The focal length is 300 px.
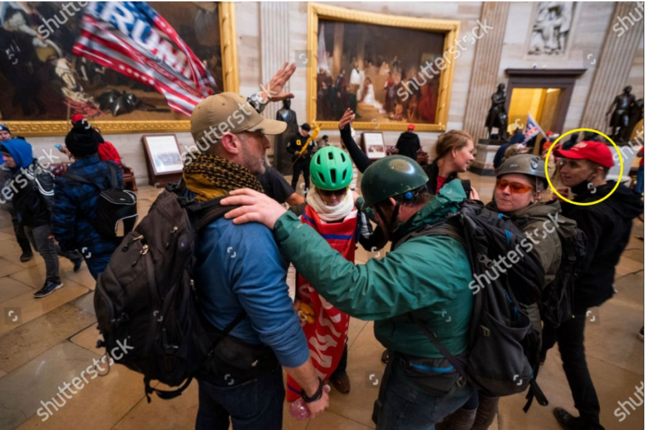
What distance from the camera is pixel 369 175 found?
4.26ft

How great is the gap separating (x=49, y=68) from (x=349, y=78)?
866 cm

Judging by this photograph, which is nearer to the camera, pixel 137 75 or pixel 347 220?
pixel 347 220

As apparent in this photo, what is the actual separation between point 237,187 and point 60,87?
834 centimetres

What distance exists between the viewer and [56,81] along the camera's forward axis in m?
6.61

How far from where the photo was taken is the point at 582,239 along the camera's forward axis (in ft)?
5.50

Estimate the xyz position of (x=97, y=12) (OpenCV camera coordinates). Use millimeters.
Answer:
(-5261, -4731, 6914)

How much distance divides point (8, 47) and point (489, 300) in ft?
30.8

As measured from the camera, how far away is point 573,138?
339 inches

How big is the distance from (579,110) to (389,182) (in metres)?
15.9

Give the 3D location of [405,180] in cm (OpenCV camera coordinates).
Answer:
(34, -14, 122)

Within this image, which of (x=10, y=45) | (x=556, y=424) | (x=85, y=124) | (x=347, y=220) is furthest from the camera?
(x=10, y=45)

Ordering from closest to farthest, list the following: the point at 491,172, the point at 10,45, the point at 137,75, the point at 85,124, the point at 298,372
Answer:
the point at 298,372, the point at 85,124, the point at 10,45, the point at 137,75, the point at 491,172

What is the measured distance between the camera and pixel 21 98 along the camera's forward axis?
6.25 m

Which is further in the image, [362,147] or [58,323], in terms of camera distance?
[362,147]

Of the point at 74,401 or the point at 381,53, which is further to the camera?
the point at 381,53

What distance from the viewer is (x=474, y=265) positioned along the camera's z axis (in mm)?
1061

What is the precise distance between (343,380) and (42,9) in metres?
9.30

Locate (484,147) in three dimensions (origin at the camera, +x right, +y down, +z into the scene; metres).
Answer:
(6.22, -2.58, 11.33)

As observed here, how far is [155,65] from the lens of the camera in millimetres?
7863

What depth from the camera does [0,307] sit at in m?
3.25

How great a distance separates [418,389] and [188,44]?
964 cm

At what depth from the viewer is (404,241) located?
47.0 inches
